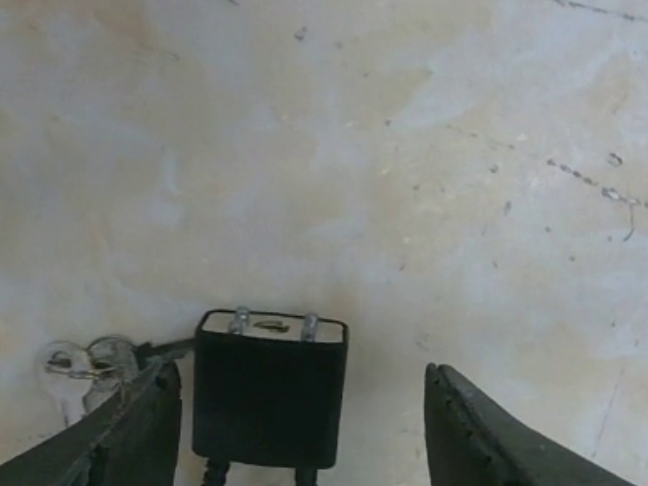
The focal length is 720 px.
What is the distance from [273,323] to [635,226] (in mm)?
89

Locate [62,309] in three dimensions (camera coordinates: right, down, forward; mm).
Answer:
(-63, 16, 170)

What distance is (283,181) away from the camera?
0.168 m

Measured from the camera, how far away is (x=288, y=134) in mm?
167

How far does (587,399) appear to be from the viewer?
0.179 m

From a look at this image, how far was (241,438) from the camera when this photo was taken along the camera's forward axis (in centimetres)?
15.8

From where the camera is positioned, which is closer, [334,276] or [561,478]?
[561,478]

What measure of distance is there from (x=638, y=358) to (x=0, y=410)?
0.518 feet

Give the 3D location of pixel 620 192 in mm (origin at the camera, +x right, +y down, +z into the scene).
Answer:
(69, -11, 172)

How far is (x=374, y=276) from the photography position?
17.2 centimetres

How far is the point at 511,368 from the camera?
0.581ft

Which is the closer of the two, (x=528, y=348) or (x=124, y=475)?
(x=124, y=475)

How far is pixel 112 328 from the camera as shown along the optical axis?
0.562ft

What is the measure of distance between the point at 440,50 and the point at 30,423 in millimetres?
132

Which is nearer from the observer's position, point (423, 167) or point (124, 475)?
point (124, 475)

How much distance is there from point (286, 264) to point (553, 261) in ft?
0.209

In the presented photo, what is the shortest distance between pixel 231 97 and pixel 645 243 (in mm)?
103

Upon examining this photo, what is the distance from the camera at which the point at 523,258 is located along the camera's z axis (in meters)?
0.173

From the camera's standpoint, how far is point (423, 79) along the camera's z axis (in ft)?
0.547

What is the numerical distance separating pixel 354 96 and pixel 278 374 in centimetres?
6.5

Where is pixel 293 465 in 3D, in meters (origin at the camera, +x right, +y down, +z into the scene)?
(-0.007, 0.050, 0.160)
